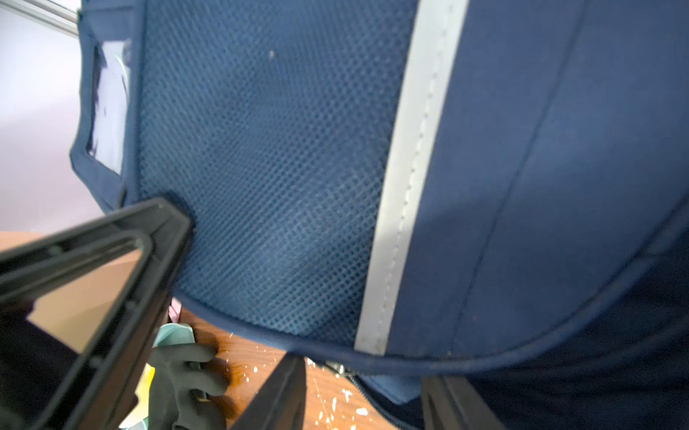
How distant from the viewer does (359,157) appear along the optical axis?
62mm

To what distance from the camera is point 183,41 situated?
2.93 inches

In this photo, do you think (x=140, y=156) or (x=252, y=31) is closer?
(x=252, y=31)

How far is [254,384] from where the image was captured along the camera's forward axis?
274 millimetres

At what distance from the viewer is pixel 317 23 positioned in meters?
0.06

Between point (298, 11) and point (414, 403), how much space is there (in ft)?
0.39

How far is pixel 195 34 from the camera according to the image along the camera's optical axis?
0.07 meters

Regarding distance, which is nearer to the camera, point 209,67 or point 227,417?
point 209,67

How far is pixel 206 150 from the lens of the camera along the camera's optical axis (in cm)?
8.2

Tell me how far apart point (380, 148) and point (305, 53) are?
0.03 meters

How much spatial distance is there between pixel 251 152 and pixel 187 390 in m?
0.35

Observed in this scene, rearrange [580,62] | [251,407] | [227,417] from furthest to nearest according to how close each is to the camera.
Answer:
[227,417]
[251,407]
[580,62]

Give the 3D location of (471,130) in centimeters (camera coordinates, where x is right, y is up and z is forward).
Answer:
(2.7, 1.7, 5.3)

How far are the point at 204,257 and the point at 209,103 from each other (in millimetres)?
52

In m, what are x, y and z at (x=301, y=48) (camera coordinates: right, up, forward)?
(-0.011, 0.040, 0.063)

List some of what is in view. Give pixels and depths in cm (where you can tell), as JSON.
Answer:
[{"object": "grey strip", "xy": [411, 168], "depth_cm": 5.8}, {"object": "mesh pocket", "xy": [267, 168]}]

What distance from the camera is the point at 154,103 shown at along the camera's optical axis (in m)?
0.08

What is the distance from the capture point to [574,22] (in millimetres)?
48
